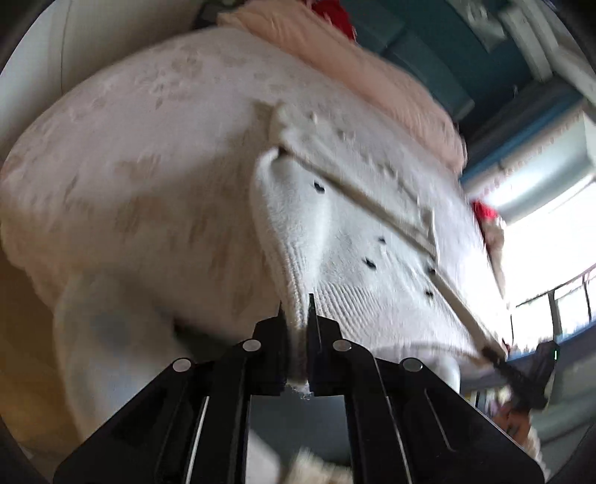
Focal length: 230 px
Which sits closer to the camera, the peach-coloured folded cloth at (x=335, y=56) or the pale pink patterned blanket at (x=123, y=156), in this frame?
pale pink patterned blanket
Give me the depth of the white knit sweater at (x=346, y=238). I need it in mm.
310
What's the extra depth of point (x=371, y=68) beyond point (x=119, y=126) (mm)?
598
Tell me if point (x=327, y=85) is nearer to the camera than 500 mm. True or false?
false
